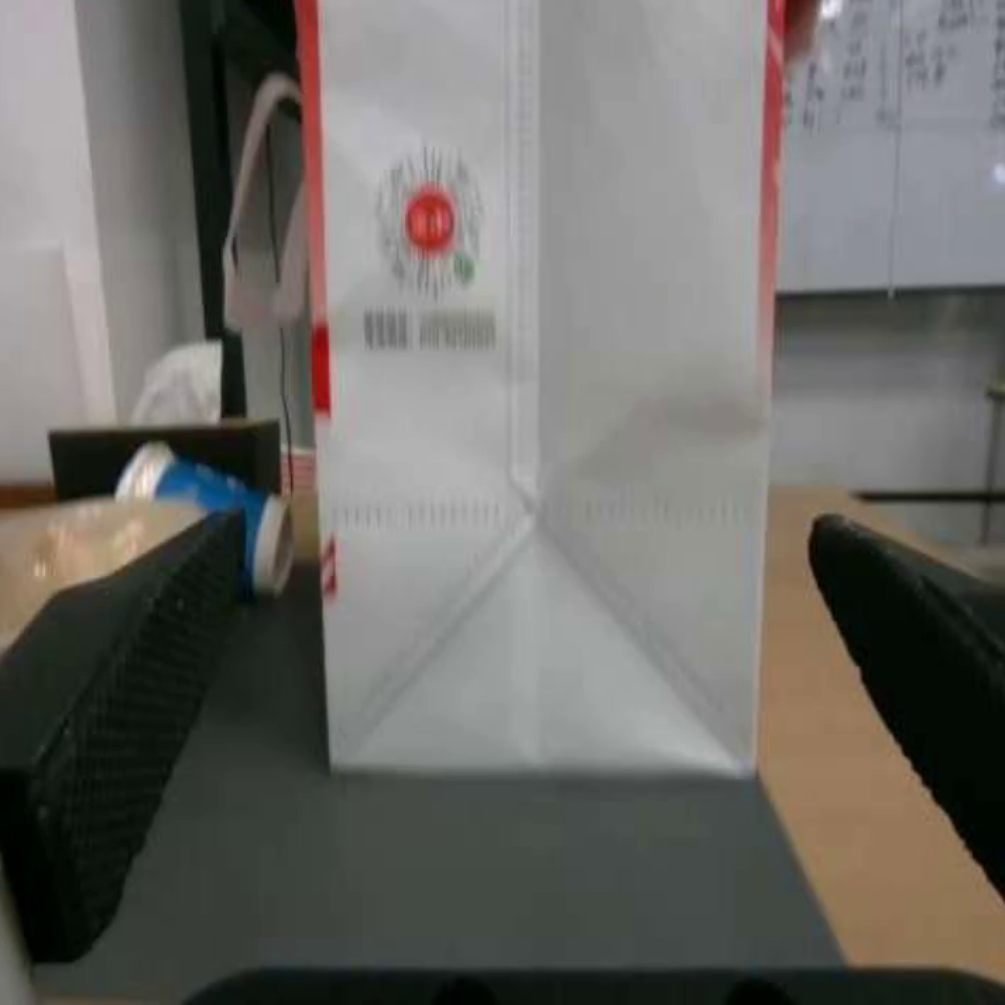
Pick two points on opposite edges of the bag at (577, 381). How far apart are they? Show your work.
Real size ~ 18.0 cm
Endpoints: (331, 381), (769, 381)
Apparent size = 769 - 331 = 438 px
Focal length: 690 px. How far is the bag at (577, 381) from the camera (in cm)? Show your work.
Distance = focal length * real size / apparent size = 690 * 18.0 / 438 = 28.4 cm
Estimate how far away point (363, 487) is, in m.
0.300
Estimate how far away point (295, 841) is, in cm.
28.0
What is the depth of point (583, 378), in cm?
28.8
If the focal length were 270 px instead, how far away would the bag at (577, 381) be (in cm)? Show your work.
Distance = focal length * real size / apparent size = 270 * 18.0 / 438 = 11.1 cm
